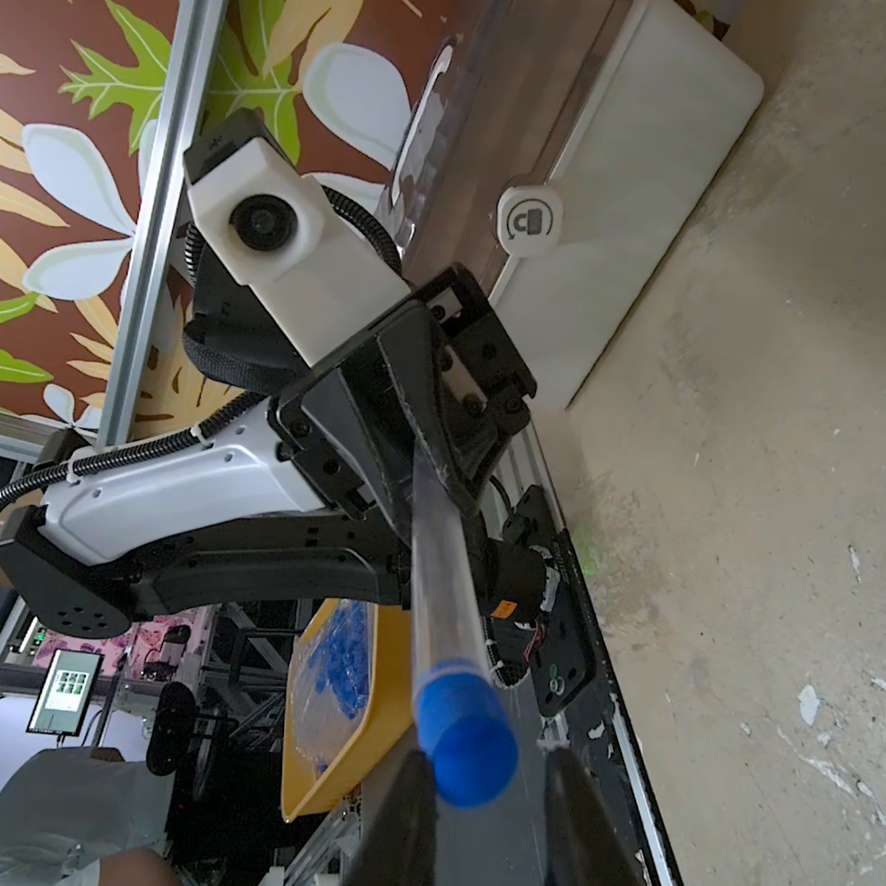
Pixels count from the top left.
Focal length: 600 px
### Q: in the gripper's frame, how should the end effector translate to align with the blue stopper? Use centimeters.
0.3 cm left; 0.5 cm up.

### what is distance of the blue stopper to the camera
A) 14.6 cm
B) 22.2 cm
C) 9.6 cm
C)

